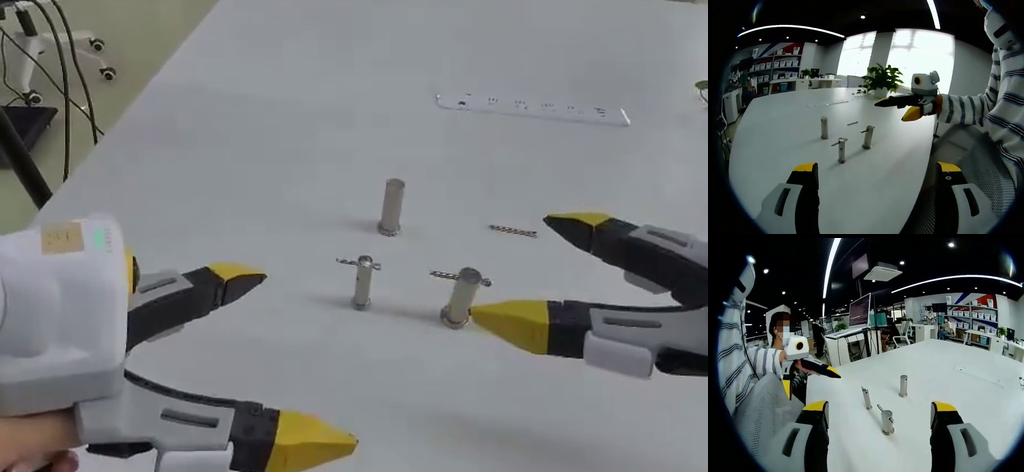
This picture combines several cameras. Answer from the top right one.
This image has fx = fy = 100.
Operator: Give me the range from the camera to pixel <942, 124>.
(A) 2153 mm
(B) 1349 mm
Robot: A
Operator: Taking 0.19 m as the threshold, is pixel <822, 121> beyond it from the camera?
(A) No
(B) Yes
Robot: B
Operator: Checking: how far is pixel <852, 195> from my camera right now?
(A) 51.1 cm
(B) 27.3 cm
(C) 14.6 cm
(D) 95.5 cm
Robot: C
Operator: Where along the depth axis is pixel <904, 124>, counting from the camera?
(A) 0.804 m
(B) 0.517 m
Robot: B
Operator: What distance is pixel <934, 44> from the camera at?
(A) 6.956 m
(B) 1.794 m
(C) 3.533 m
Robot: B
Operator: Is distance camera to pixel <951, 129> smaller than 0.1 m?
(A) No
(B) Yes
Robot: A
